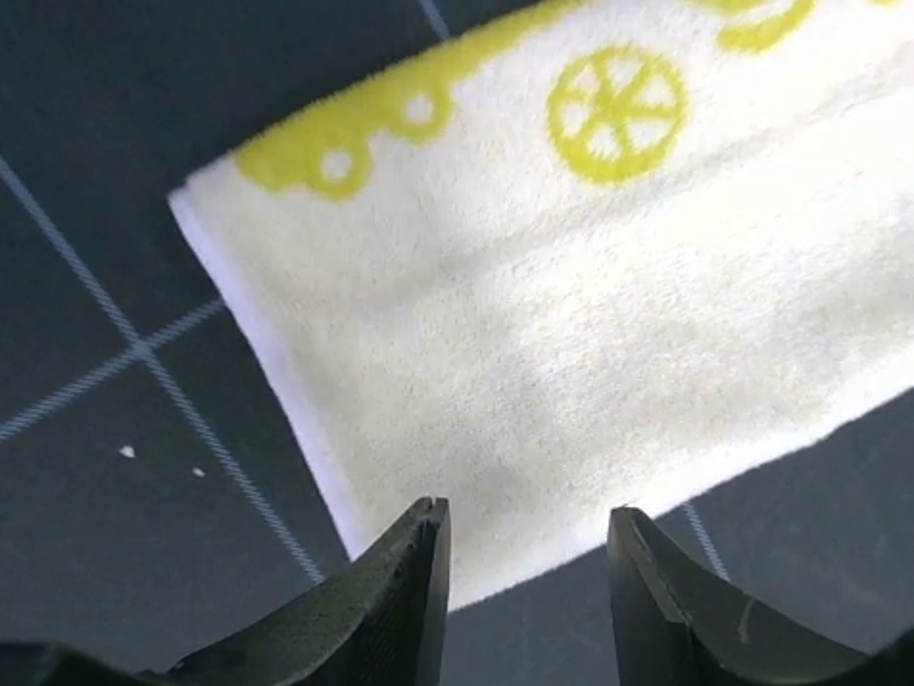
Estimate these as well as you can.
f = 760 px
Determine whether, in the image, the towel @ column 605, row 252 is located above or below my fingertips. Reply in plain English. In the image, the towel @ column 605, row 252 is above the fingertips.
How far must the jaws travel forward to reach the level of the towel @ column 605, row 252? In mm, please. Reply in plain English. In the gripper's forward direction, the gap from the tips to the towel @ column 605, row 252 measures 72 millimeters.
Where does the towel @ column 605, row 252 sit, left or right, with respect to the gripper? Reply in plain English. From the hand's current position, the towel @ column 605, row 252 is to the right.
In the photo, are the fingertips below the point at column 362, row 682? No.
